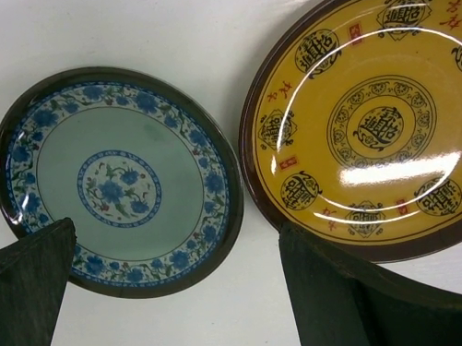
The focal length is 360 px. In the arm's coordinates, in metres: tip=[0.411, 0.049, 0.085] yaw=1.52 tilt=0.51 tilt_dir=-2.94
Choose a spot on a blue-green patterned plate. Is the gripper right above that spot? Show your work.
Blue-green patterned plate: pixel (106, 149)
Spot straight below the gripper: (196, 173)
Error right in the picture ~ -0.054 m
Error up in the picture ~ 0.013 m
Picture right, in the arm's axes = (cos(yaw), sin(yaw)) = (cos(1.52), sin(1.52)) = (0.051, 0.999)
Picture up, in the arm's axes = (-sin(yaw), cos(yaw)) = (-0.999, 0.051)
Move = error right * picture right + error up * picture up = -0.054 * (0.051, 0.999) + 0.013 * (-0.999, 0.051) = (-0.016, -0.053) m
Goal = tip + move = (0.411, 0.049) + (-0.016, -0.053) = (0.395, -0.004) m
Distance to move = sqrt((-0.016)**2 + (-0.053)**2) = 0.055 m
Lined up (within 0.02 m)? 0.055 >= 0.02, so no
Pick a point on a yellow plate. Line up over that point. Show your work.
Yellow plate: pixel (361, 128)
Spot straight below the gripper: (196, 173)
Error right in the picture ~ 0.089 m
Error up in the picture ~ 0.028 m
Picture right, in the arm's axes = (cos(yaw), sin(yaw)) = (cos(1.52), sin(1.52)) = (0.051, 0.999)
Picture up, in the arm's axes = (-sin(yaw), cos(yaw)) = (-0.999, 0.051)
Move = error right * picture right + error up * picture up = 0.089 * (0.051, 0.999) + 0.028 * (-0.999, 0.051) = (-0.023, 0.090) m
Goal = tip + move = (0.411, 0.049) + (-0.023, 0.090) = (0.388, 0.139) m
Distance to move = sqrt((-0.023)**2 + 0.090**2) = 0.093 m
Lined up before moving (within 0.02 m)? 0.093 >= 0.02, so no
